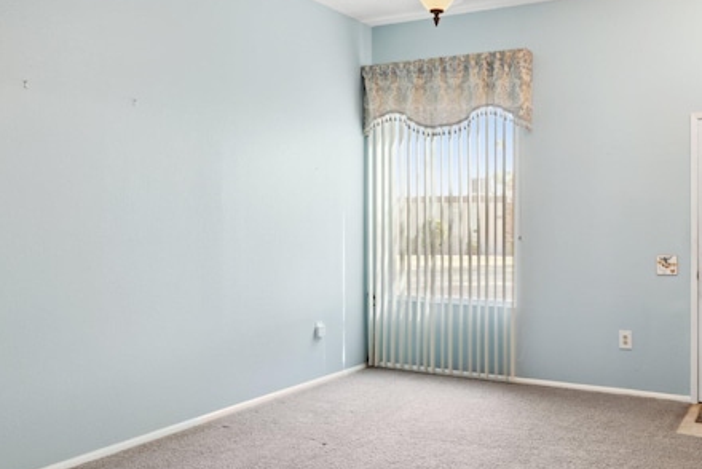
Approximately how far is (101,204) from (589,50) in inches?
132

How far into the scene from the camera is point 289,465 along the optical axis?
349cm

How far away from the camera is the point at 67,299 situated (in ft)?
11.1

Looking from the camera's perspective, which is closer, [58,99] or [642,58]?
[58,99]

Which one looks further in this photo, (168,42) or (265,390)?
(265,390)

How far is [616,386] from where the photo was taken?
4.95 metres

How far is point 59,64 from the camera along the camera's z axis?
335 cm

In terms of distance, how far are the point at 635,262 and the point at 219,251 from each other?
2.70m

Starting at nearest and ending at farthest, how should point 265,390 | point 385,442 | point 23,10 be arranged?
point 23,10, point 385,442, point 265,390

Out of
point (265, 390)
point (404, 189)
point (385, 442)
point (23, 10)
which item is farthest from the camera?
point (404, 189)

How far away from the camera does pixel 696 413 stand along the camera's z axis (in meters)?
4.45

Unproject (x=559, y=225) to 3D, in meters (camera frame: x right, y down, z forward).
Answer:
(1.44, -0.06, 5.10)

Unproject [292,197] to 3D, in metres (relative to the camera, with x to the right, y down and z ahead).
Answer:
(-0.39, -0.25, 4.94)

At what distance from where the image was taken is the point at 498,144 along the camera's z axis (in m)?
5.23

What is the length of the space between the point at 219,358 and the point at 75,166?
57.5 inches

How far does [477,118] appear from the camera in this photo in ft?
17.4

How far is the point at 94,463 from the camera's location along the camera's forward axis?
3491mm

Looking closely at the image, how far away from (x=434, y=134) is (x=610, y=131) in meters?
1.23

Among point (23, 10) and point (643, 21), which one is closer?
point (23, 10)

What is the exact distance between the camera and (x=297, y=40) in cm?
498

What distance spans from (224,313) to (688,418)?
2.77 meters

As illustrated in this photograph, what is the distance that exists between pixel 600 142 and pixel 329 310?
2.21 metres

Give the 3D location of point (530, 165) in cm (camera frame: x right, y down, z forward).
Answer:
(126, -49, 518)
